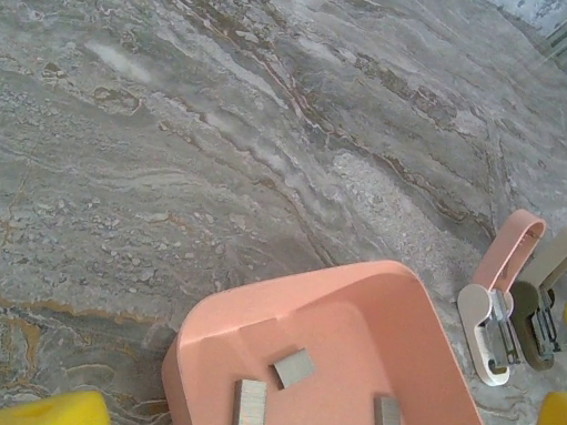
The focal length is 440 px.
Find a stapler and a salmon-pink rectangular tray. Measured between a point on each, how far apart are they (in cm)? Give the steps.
Stapler: at (484, 302), depth ≈ 28.3 cm
Salmon-pink rectangular tray: at (363, 319), depth ≈ 24.4 cm
Offset across the image ≈ 8.3 cm
Depth offset = 28.3 - 24.4 = 3.9 cm
Total distance = sqrt(offset across the image^2 + depth offset^2) = sqrt(8.3^2 + 3.9^2) = 9.2 cm
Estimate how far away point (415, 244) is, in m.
0.302
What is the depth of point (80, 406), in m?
0.084
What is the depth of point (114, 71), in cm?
22.2
